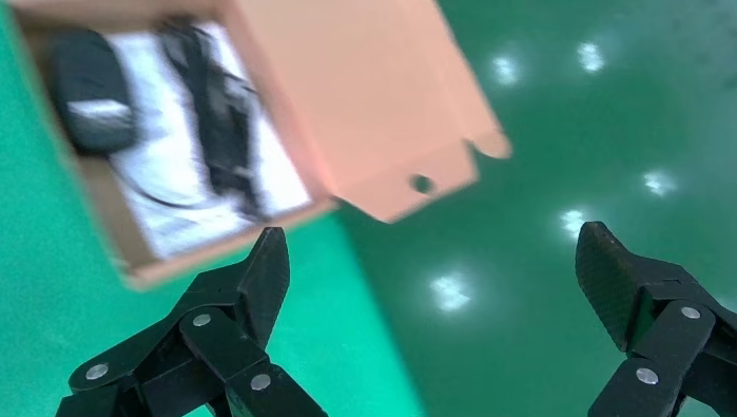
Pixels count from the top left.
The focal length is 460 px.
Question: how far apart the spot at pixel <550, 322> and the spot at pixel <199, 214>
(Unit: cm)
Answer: 43.4 cm.

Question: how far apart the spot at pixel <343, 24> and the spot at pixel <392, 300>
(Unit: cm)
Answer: 29.6 cm.

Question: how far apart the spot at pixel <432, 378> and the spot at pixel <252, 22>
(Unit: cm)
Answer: 40.1 cm.

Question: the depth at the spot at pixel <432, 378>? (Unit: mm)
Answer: 482 mm.

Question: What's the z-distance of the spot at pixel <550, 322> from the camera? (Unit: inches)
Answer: 22.5 in.

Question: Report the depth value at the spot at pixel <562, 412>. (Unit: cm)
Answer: 53.9 cm.

